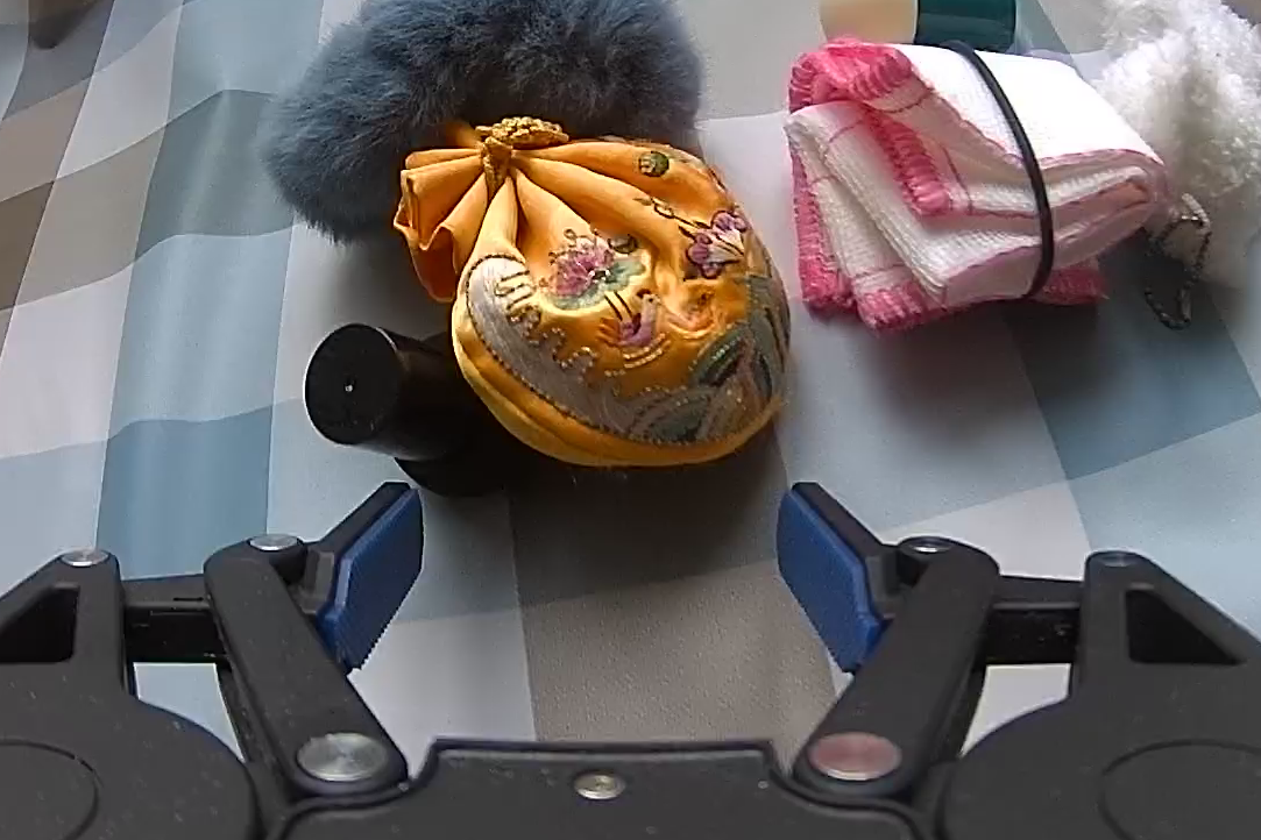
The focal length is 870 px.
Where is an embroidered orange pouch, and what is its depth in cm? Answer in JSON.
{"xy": [610, 289], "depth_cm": 15.6}
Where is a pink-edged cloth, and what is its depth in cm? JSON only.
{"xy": [915, 199], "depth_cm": 16.4}
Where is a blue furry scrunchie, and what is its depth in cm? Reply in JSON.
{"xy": [488, 26], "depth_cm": 18.1}
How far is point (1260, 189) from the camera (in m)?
0.16
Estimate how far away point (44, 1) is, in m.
0.36
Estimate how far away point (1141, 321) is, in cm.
18.7
